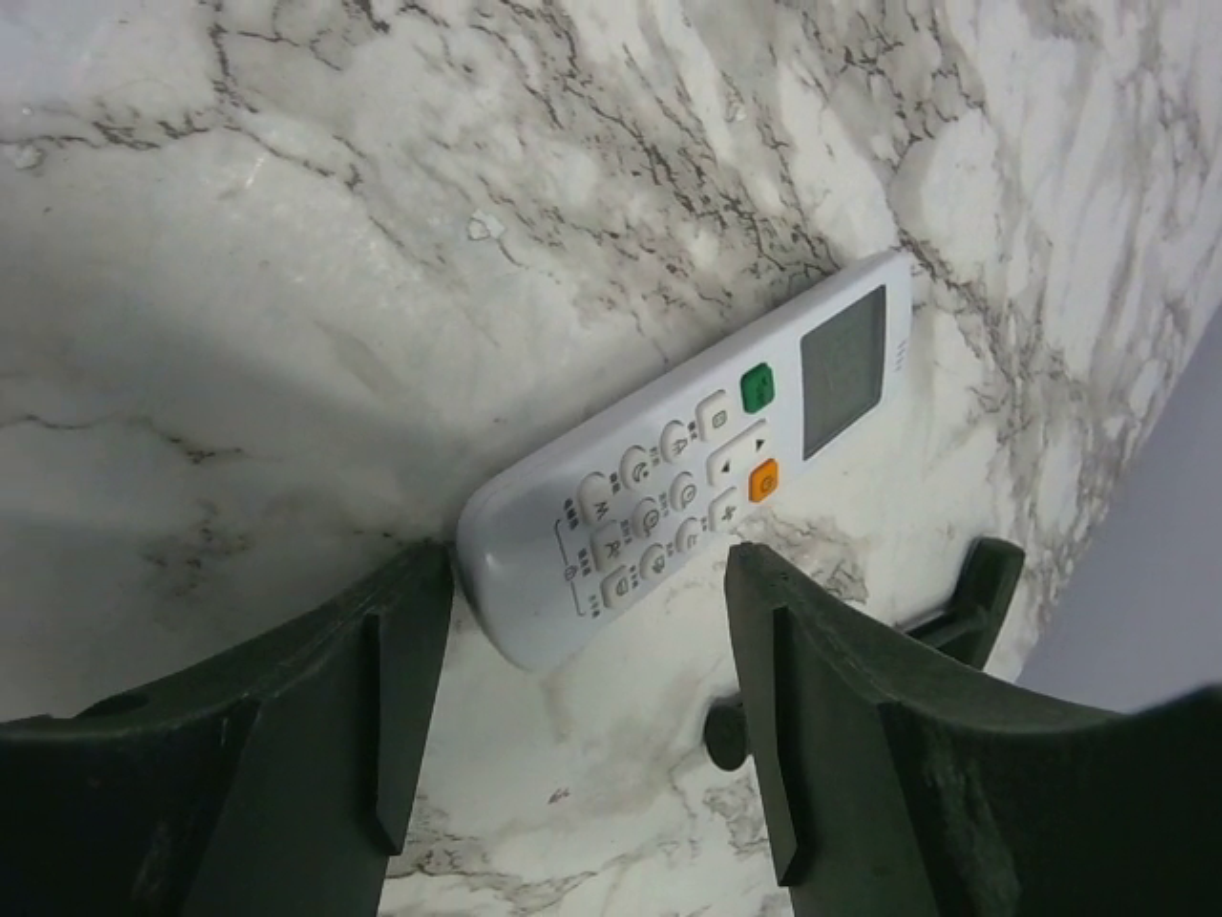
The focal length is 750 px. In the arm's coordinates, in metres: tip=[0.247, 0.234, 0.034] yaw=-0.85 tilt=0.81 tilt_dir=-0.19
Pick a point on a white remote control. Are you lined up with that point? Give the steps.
White remote control: pixel (569, 535)
Where the gripper would land, going straight down: (571, 552)
Error right in the image ≈ 0.000 m
Error up in the image ≈ 0.004 m
Image right, in the arm's axes = (cos(yaw), sin(yaw)) = (cos(-0.85), sin(-0.85)) = (0.660, -0.751)
Image up, in the arm's axes = (-sin(yaw), cos(yaw)) = (0.751, 0.660)
Move = error right × image right + error up × image up = 0.000 × (0.660, -0.751) + 0.004 × (0.751, 0.660) = (0.003, 0.003) m
Target = tip + move = (0.247, 0.234) + (0.003, 0.003) = (0.250, 0.237) m
Distance to move = √(0.003² + 0.003²) = 0.004 m
Lined up (within 0.02 m)? 0.004 < 0.02, so yes
